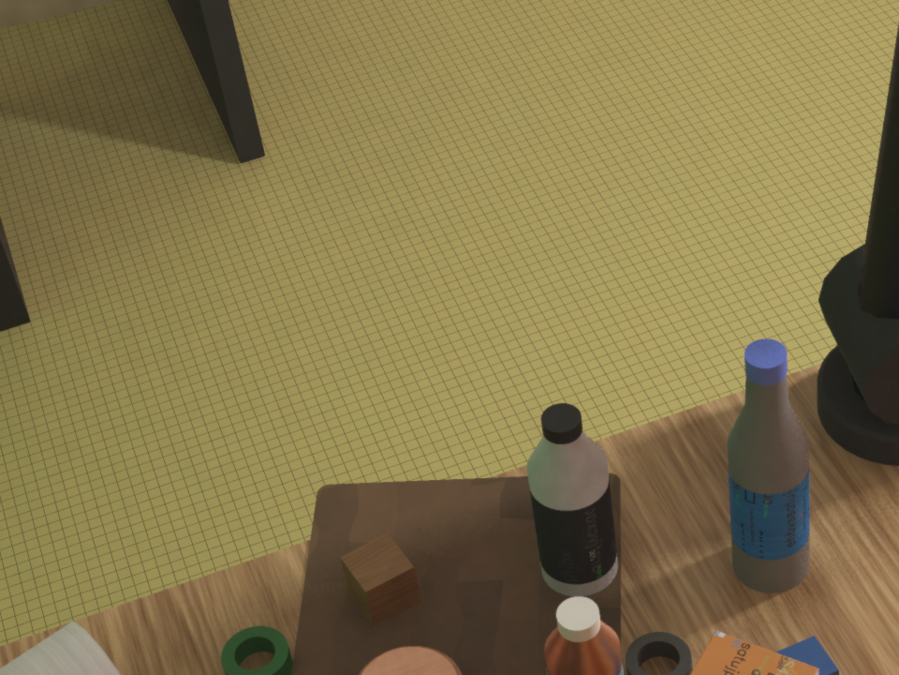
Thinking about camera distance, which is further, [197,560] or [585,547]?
[197,560]

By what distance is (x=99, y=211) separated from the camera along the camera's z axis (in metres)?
3.229

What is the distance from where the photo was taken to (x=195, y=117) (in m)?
3.380

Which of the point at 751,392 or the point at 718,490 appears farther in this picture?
the point at 718,490

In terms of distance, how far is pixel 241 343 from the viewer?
296.2 centimetres

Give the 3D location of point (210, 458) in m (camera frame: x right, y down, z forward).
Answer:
(-0.331, 0.168, 2.799)

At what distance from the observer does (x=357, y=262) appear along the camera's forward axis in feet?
10.044

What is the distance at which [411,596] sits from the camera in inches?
62.75

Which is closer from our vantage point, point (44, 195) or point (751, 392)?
point (751, 392)

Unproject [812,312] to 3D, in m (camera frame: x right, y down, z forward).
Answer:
(0.513, -0.035, 2.859)

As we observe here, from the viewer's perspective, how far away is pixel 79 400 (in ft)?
9.571

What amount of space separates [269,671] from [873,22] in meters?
2.121

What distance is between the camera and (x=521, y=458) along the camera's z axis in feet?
8.944

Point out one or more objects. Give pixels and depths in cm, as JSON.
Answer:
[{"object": "bottle", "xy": [769, 477], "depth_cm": 147.7}]

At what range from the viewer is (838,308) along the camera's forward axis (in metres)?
1.627

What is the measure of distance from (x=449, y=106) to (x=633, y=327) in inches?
24.53

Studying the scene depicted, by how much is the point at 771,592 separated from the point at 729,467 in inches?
5.01

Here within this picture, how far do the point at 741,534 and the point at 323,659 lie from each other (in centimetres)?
33.7
